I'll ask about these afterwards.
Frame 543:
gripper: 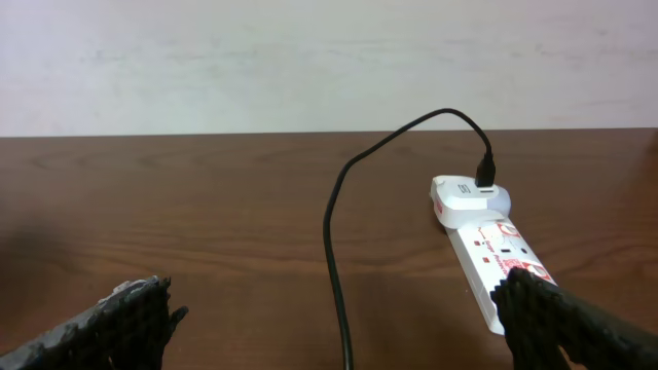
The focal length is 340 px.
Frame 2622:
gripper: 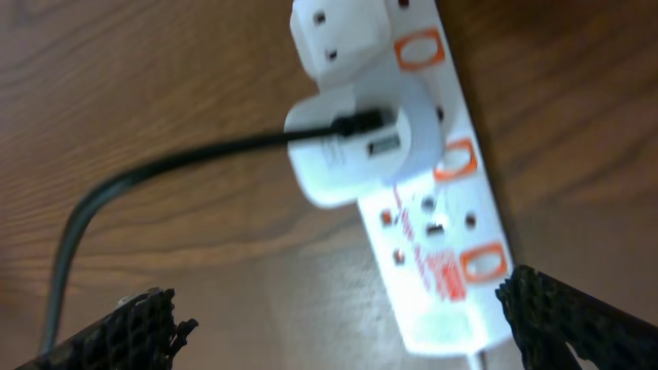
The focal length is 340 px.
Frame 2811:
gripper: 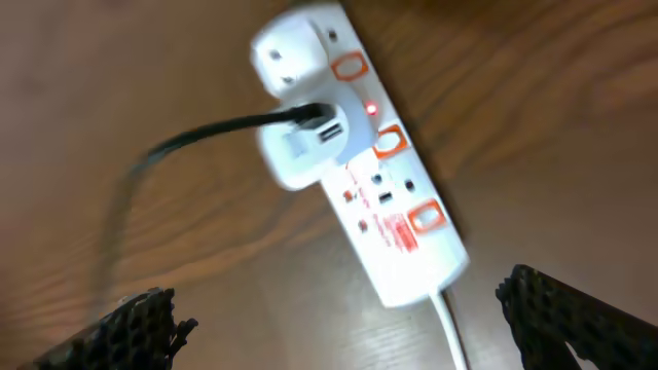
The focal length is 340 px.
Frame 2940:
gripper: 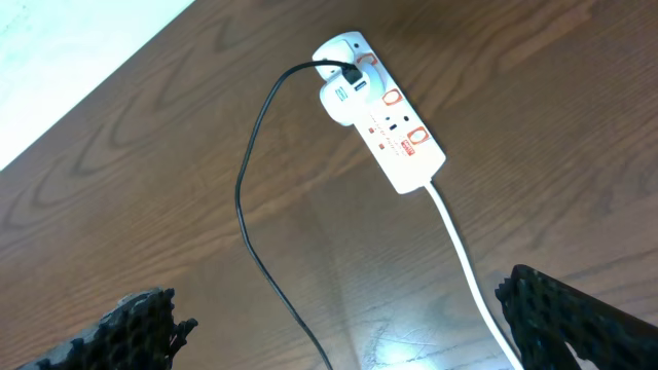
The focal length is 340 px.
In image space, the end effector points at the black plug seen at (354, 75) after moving up.
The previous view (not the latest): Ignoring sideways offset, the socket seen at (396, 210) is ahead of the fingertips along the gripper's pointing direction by 11.9 centimeters.
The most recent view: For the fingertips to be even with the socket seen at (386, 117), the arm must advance 30.5 centimeters.
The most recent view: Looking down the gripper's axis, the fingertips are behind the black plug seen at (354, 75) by 30.2 centimeters.
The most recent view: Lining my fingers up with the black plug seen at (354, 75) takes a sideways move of 2.8 centimeters to the right.
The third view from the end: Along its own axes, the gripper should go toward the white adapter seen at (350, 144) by 1.0 centimeters to the right and 2.8 centimeters up.
